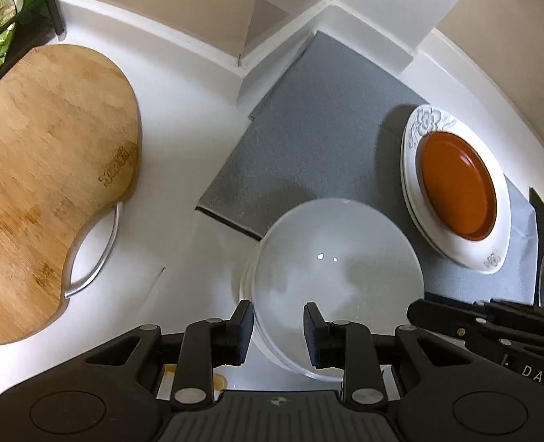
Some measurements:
Q: the camera and point (287, 410) less than 10 cm apart? Answer yes or no.
A: yes
Q: Let me know the depth of point (473, 48).
A: about 41.2 cm
Q: How far is point (285, 149) from me, looking through this camera?
A: about 29.7 cm
Q: Tell me which of point (253, 137) and point (494, 132) is more distant from the lens.
A: point (494, 132)
Q: Compute the depth of point (174, 285) in camera coordinates.
A: about 23.5 cm
Q: Measure how far point (253, 137) and point (174, 285) are from each other.
A: about 15.9 cm
Q: What depth would a depth sensor at the camera report for point (246, 214)?
A: about 26.7 cm
Q: What is the true 3D distance from point (285, 149) to point (473, 48)?
A: about 46.8 cm
